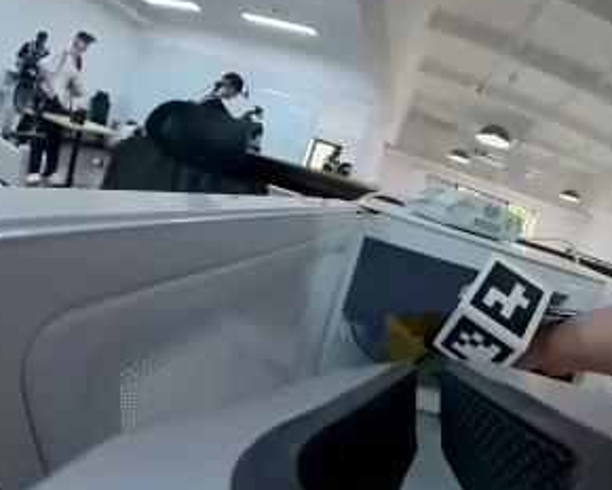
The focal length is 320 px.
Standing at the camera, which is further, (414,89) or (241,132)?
(414,89)

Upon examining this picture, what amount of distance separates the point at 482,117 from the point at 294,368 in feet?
20.901

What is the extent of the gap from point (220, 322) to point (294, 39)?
6.013m

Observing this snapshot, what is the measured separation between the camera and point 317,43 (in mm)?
4918

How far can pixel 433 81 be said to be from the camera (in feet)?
17.066

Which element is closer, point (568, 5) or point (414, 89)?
point (568, 5)

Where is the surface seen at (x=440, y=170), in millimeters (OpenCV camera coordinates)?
(2598, -1492, 5813)

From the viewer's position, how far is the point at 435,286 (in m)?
0.496

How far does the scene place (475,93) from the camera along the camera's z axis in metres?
4.879

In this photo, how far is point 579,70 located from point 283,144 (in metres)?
4.990

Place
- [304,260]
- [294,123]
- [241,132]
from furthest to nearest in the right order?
1. [294,123]
2. [241,132]
3. [304,260]

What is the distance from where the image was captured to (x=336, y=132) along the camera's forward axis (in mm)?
5436

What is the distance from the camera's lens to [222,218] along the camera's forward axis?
0.135m

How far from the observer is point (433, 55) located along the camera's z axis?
460.8 centimetres

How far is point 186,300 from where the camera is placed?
13.3 centimetres

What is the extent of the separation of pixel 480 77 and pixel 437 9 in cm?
160.7

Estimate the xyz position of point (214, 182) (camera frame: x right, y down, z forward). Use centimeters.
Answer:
(-24.9, -16.1, 88.4)

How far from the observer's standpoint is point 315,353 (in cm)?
38.8

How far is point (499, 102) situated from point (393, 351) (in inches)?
243.15

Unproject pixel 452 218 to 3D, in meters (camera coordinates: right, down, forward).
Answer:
(0.188, -0.032, 0.384)

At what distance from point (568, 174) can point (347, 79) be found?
4852mm

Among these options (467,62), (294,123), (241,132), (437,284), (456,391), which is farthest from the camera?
(294,123)

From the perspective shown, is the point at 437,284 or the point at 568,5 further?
the point at 568,5
